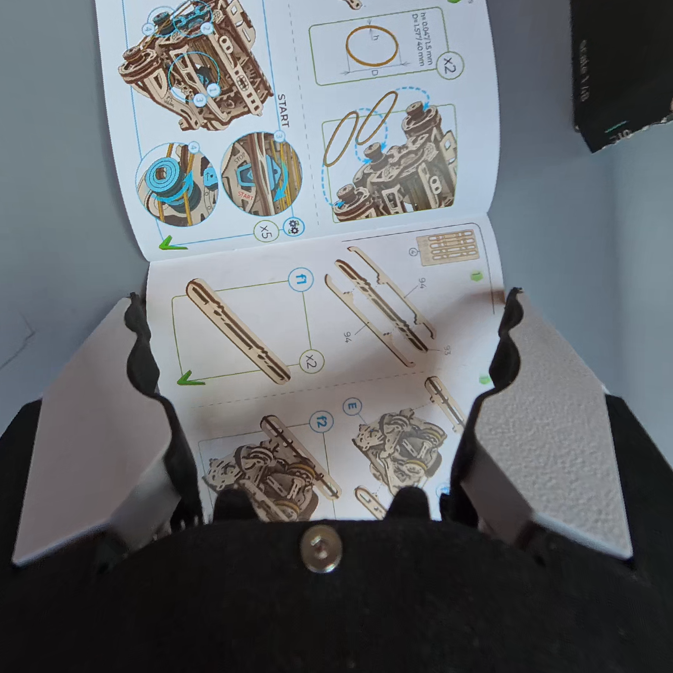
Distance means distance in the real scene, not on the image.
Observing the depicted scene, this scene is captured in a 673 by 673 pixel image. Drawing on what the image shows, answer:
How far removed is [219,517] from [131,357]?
0.174 ft

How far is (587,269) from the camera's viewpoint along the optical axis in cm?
15.0

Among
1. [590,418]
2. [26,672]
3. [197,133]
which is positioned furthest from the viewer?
[197,133]

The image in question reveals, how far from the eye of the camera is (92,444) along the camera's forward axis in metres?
0.07

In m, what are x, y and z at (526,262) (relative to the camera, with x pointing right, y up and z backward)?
(0.080, 0.033, -0.148)

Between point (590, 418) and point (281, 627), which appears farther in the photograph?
point (590, 418)

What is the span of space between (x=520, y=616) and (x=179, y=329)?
131 millimetres

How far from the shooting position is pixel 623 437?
0.243ft

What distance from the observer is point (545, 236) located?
14.6 cm

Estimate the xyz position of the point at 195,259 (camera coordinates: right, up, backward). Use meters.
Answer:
(-0.058, 0.032, -0.137)

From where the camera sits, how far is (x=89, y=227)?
13.5 cm

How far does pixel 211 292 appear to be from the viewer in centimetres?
13.8

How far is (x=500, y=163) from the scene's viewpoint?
0.14 m

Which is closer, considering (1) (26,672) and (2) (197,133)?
(1) (26,672)

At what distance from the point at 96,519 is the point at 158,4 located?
0.559 ft

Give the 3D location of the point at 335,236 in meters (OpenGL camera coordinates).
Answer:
(-0.001, 0.042, -0.138)

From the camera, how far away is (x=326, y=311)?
14.2 cm

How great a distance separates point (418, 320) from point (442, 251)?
0.098 feet

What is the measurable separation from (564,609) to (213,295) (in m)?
0.13

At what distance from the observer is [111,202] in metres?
0.13

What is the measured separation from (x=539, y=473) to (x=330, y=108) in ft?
0.44

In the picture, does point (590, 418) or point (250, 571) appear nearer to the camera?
point (250, 571)

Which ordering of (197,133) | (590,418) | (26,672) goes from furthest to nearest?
(197,133) > (590,418) > (26,672)
